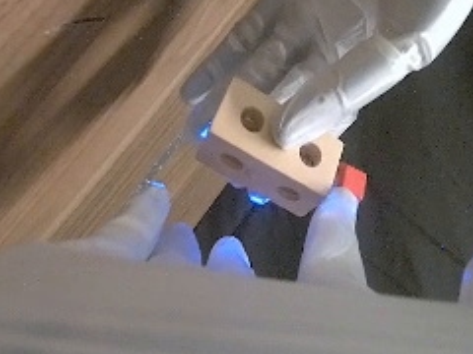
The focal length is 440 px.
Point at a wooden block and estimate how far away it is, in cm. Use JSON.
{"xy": [286, 176], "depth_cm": 19.9}
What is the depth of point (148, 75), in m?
0.314
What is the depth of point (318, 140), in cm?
20.7
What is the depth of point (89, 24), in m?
0.235
